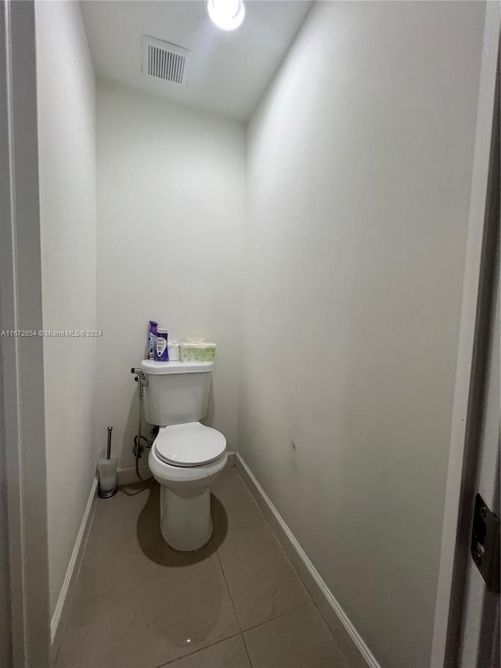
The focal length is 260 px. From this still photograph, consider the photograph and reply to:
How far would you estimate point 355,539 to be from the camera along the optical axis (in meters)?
0.84

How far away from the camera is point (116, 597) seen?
100 cm

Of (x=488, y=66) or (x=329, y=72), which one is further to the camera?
(x=329, y=72)

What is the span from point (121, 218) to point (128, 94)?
72cm

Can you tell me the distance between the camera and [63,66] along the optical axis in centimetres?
88

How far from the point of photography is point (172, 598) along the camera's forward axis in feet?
3.31

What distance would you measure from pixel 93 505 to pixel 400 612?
149 cm

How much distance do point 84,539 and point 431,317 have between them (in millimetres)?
1693

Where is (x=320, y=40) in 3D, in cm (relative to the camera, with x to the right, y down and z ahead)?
(28, -117, 103)

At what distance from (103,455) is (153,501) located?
431 millimetres

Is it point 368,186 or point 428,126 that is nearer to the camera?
point 428,126

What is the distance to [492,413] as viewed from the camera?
1.01 ft

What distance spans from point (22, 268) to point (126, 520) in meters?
1.37

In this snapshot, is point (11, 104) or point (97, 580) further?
point (97, 580)

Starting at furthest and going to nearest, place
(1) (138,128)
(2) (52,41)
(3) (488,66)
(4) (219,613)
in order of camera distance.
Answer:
(1) (138,128)
(4) (219,613)
(2) (52,41)
(3) (488,66)

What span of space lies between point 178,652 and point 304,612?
1.50ft

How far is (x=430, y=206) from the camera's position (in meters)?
0.63

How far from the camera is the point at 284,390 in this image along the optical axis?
1270 mm

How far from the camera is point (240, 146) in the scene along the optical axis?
177 centimetres

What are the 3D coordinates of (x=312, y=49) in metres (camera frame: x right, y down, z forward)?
(0.26, -1.19, 1.07)

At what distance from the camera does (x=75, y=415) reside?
107cm

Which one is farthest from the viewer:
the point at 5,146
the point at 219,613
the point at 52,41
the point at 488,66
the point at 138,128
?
the point at 138,128

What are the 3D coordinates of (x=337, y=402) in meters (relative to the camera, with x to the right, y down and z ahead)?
(0.31, 0.24, 0.92)
